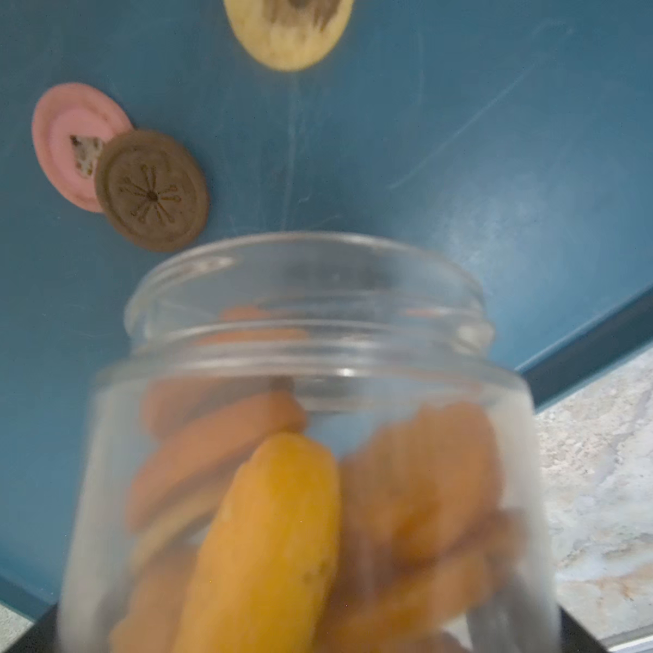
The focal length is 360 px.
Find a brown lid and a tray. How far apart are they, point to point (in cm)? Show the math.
Brown lid: pixel (149, 182), depth ≈ 10.3 cm
Tray: pixel (603, 148), depth ≈ 9.4 cm
Difference across the image ≈ 12.1 cm
Depth difference = 10.3 − 9.4 = 0.9 cm
Straight-line distance = √(difference across the image² + depth difference²) = √(12.1² + 0.9²) = 12.1 cm
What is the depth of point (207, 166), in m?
0.10
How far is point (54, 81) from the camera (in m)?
0.10
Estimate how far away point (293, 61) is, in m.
0.09
